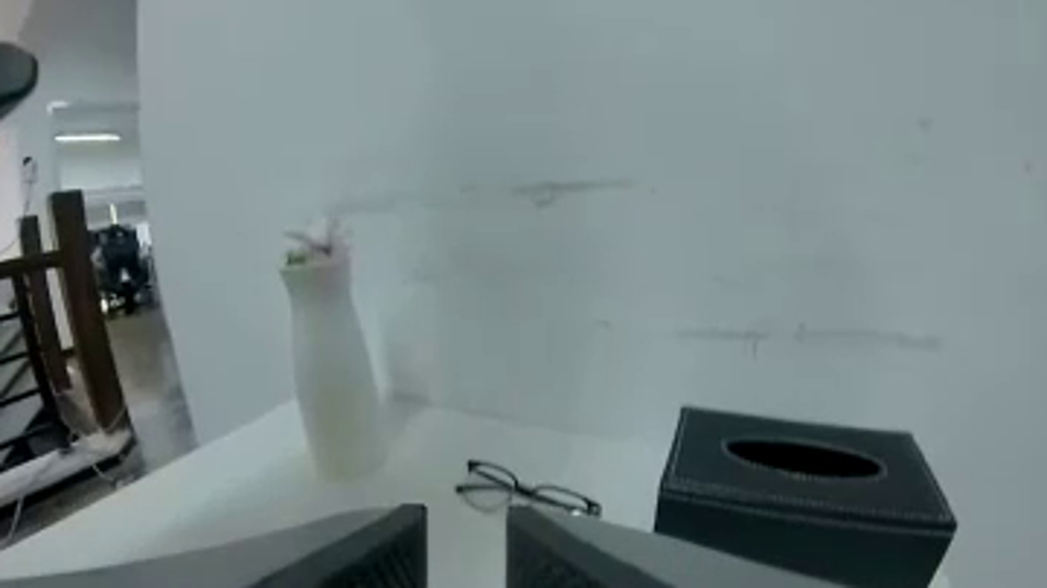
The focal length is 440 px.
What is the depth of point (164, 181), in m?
0.89
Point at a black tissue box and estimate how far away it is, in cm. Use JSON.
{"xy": [804, 499], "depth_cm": 21.6}
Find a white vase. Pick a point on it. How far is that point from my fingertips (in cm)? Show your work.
Where the fingertips would meet: pixel (437, 500), depth ~ 10.7 cm
White vase: pixel (333, 379), depth ~ 42.9 cm
Forward = object depth - fingertip depth = 42.9 - 10.7 = 32.2 cm
Right of the fingertips ~ -12.7 cm
Down from the fingertips ~ 3.3 cm
Straight-line distance = sqrt(forward**2 + right**2 + down**2) = sqrt(32.2**2 + (-12.7)**2 + 3.3**2) = 34.8 cm
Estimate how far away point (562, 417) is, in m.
0.51
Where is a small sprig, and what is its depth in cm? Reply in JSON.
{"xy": [306, 243], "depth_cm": 41.4}
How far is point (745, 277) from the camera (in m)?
0.39
